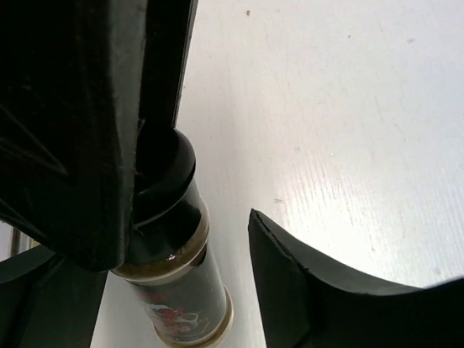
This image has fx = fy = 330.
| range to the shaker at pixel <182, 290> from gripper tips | 4 cm |
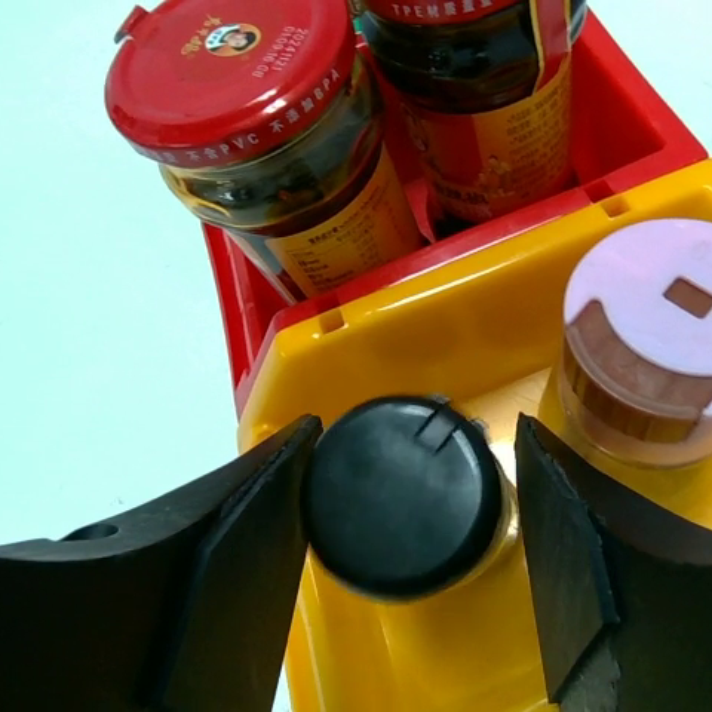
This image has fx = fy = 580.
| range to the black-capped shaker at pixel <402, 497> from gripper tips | 4 cm |
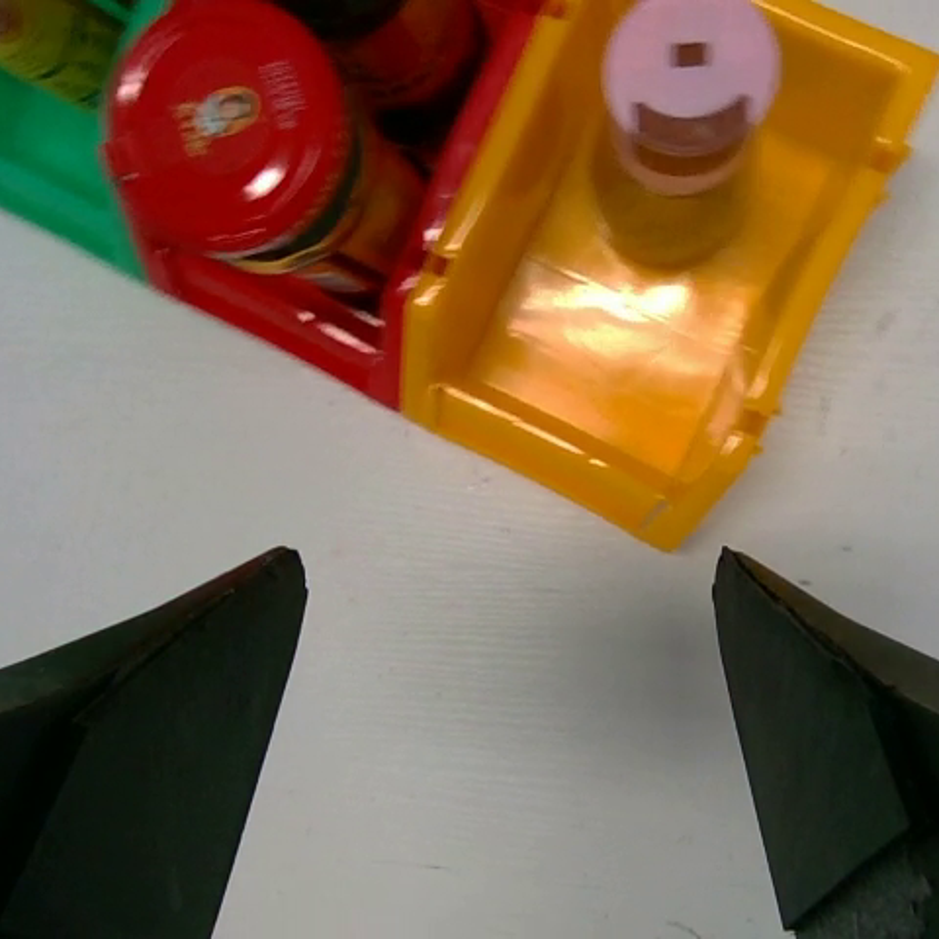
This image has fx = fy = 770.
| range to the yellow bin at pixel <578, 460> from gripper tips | 14 cm |
